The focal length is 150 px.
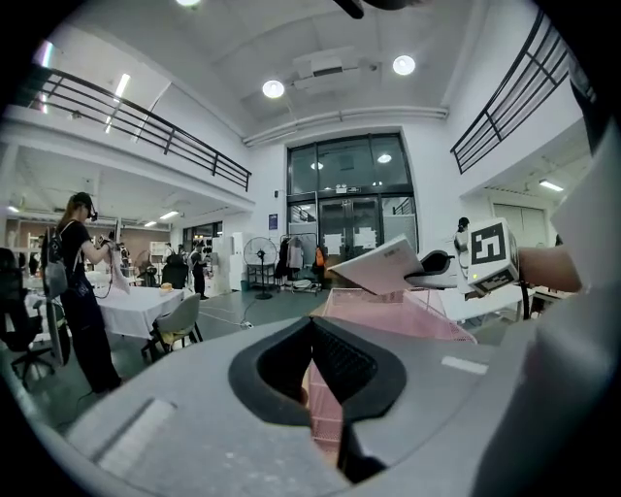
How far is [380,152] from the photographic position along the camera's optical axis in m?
3.41

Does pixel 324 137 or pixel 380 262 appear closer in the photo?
pixel 380 262

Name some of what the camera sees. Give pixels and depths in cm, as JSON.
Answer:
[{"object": "organizer", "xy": [388, 314], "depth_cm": 37.7}, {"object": "notebook", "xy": [383, 268], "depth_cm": 24.2}]

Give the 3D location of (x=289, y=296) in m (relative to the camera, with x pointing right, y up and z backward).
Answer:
(-0.457, -1.224, -3.349)

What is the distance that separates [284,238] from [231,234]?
6.513 ft

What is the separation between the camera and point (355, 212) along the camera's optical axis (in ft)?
11.82

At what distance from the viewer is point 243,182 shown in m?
3.96

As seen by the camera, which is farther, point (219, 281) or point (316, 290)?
point (219, 281)

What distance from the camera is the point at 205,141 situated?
261.7 cm

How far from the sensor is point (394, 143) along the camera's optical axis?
3.29 metres

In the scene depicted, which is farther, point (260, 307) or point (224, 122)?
point (224, 122)

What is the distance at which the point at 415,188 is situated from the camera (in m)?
2.96

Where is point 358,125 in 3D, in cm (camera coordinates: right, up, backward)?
(138.5, 333.9, -327.2)

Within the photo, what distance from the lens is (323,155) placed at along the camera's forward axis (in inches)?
153.65

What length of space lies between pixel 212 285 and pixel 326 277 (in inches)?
141.97

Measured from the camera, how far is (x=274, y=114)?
3206 mm

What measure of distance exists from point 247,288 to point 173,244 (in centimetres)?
417.7

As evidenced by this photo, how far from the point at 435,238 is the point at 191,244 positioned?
804.4 cm
